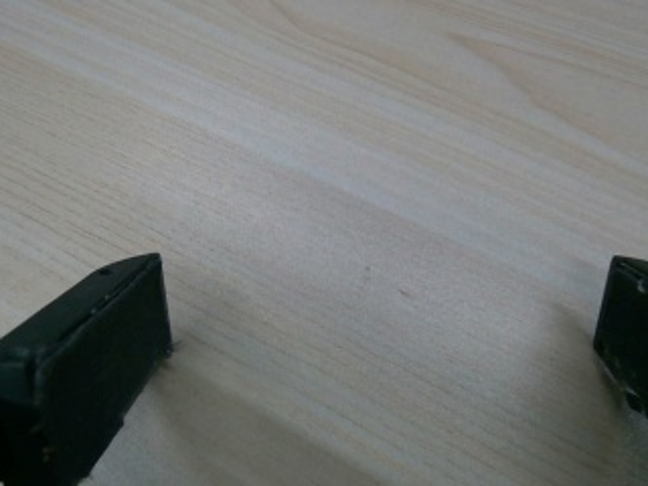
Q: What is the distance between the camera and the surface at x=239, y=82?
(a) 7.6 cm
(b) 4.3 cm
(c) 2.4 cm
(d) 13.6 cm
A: (d)
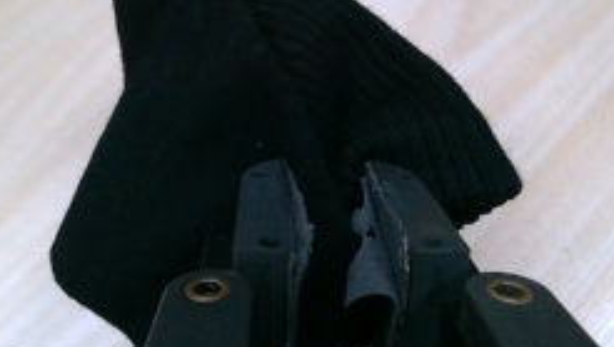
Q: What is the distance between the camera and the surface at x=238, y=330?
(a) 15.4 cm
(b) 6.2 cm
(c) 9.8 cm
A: (b)
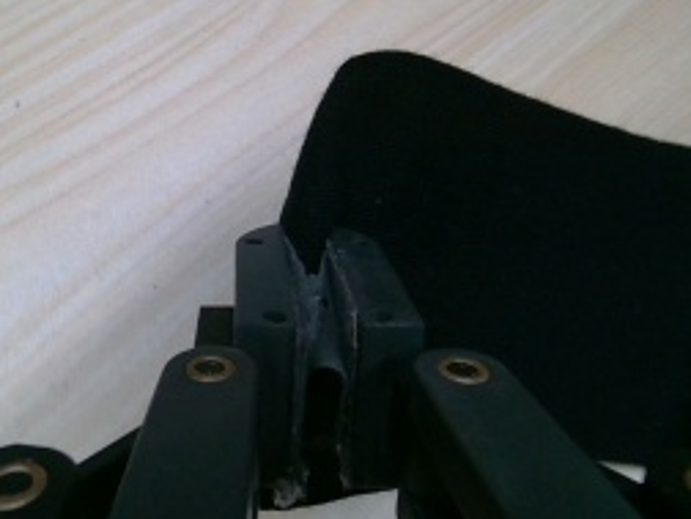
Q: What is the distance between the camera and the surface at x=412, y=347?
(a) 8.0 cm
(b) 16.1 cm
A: (a)
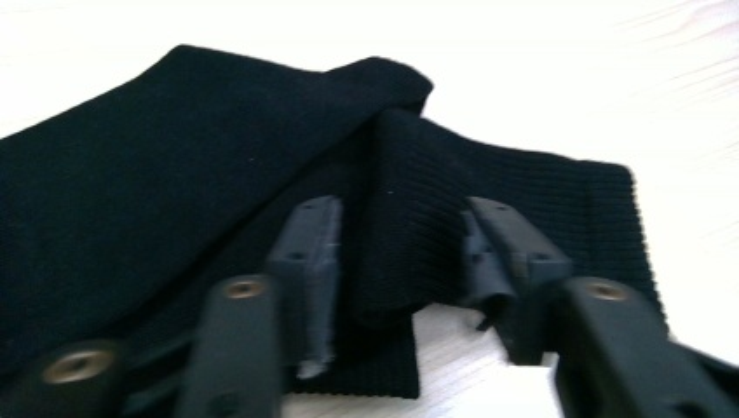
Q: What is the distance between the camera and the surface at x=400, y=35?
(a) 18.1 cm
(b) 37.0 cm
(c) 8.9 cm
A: (a)
